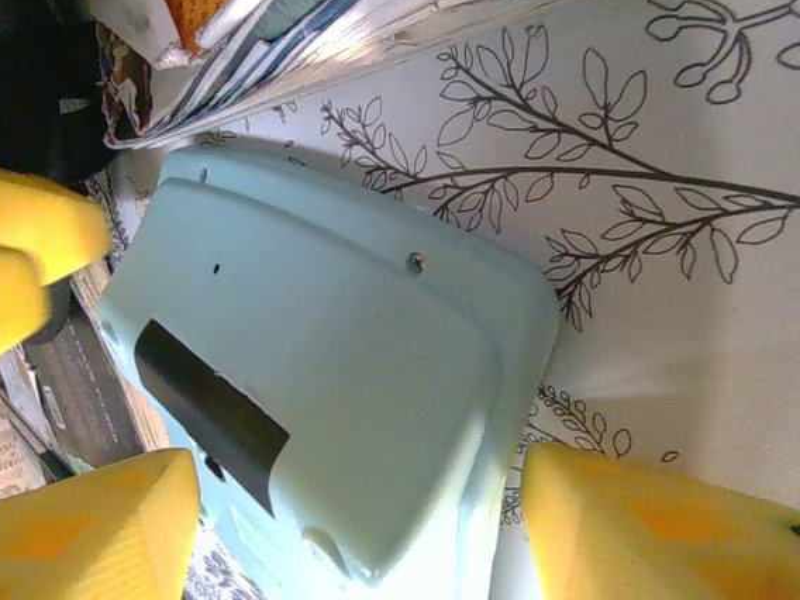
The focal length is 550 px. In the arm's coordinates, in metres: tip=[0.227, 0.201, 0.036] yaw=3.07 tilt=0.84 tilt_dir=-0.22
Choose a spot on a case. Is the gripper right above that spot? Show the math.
Case: pixel (335, 375)
Going straight down, the gripper lands at: (360, 471)
Gap right in the picture ~ -0.005 m
Gap up in the picture ~ 0.016 m
Picture right, in the arm's axes = (cos(yaw), sin(yaw)) = (cos(3.07), sin(3.07)) = (-0.997, 0.072)
Picture up, in the arm's axes = (-sin(yaw), cos(yaw)) = (-0.072, -0.997)
Move = gap right * picture right + gap up * picture up = -0.005 * (-0.997, 0.072) + 0.016 * (-0.072, -0.997) = (0.004, -0.016) m
New position = tip + move = (0.227, 0.201) + (0.004, -0.016) = (0.231, 0.185) m
Distance to move = sqrt(0.004**2 + (-0.016)**2) = 0.016 m
Lined up (within 0.02 m)? 0.016 < 0.02, so yes
